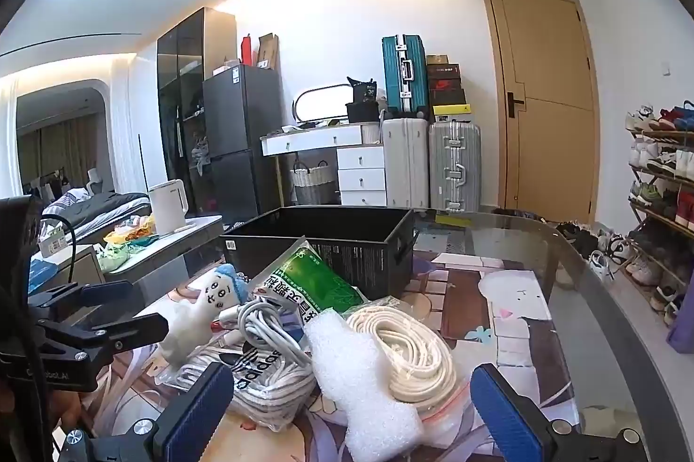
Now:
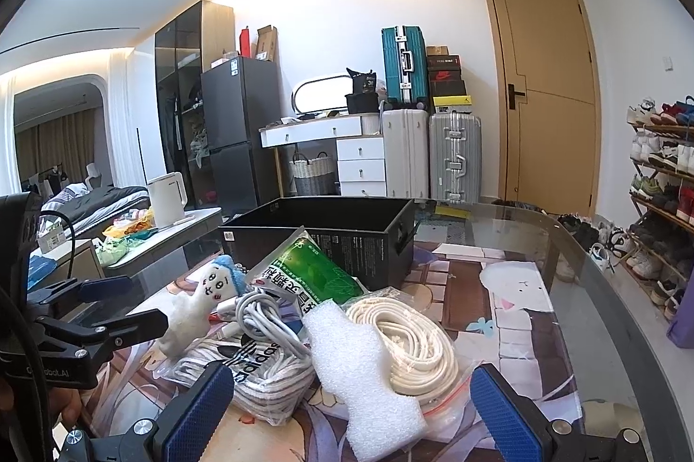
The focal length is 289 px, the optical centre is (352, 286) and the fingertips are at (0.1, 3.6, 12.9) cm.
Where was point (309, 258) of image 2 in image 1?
[310, 268]
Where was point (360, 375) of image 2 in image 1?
[359, 382]
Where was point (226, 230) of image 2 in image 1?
[228, 239]
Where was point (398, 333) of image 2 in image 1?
[397, 341]
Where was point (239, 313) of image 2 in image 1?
[241, 321]
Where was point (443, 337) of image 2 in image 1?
[441, 346]
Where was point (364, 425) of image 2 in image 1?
[362, 431]
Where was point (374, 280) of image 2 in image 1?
[374, 289]
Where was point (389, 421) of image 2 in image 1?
[387, 427]
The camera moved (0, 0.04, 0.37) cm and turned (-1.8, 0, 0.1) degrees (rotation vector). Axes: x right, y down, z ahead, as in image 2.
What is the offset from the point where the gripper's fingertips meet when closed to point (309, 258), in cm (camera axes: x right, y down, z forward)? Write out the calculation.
Same point in image 1: (310, 268)
Lens distortion: small
Without the rotation = (310, 268) rotated by (1.8, 0, -0.1) degrees = (310, 259)
Parallax in x = 310 − 309 = 1 px, too small to triangulate
Depth by eye ≈ 21.6 cm
Right of the camera = (x − centre x) × depth ÷ focal length = (309 − 352) × 21.6 ÷ 289 = -3.2 cm
Down from the camera = (y − centre y) × depth ÷ focal length = (258 − 286) × 21.6 ÷ 289 = -2.1 cm
From the fingertips = (right, down, depth) − fingertips = (-3.2, -2.1, 21.6) − (0.1, 3.6, 12.9) = (-3.3, -5.7, 8.7) cm
If I closed now, would that point be between the fingertips? no
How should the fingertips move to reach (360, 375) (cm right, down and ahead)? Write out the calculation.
Same point in image 1: (359, 382)
Lens distortion: small
Without the rotation = (359, 382) rotated by (1.8, 0, -0.1) degrees = (359, 372)
Parallax in y = 372 − 375 = -3 px, too small to triangulate
Depth by eye ≈ 13.8 cm
Right of the camera ≈ 0.4 cm
Down from the camera ≈ 4.4 cm
From the fingertips = (right, down, depth) − fingertips = (0.4, 4.4, 13.8) − (0.1, 3.6, 12.9) = (0.3, 0.8, 0.9) cm
If I closed now, would that point be between the fingertips? maybe
